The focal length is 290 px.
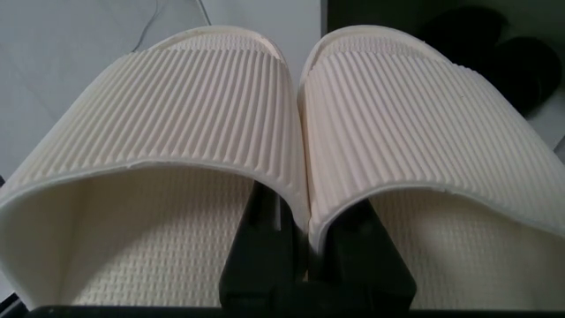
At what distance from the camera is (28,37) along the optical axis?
133.1cm

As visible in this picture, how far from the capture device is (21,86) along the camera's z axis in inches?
47.84

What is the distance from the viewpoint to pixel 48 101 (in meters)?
1.156

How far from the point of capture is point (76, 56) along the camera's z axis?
124.7 centimetres

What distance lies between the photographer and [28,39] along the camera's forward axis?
132.6 cm

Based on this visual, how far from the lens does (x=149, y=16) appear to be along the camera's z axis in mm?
1295

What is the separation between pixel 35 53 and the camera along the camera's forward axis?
1286 millimetres

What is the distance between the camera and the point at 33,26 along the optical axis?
1361 mm

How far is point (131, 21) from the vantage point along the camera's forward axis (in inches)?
51.78
